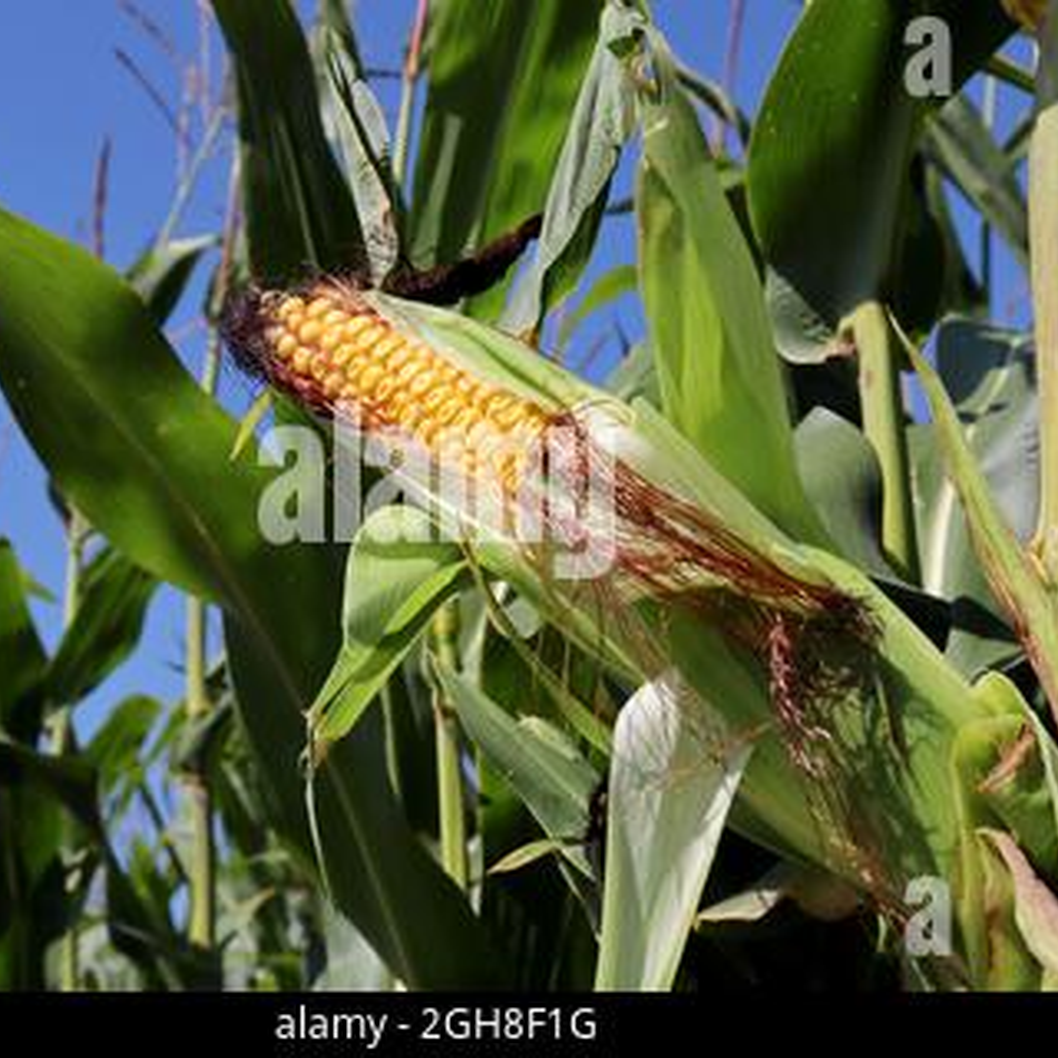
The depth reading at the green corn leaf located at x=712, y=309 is 863 mm.
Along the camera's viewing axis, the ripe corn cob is 887 mm out.
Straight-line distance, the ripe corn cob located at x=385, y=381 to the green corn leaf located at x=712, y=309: 100 mm.
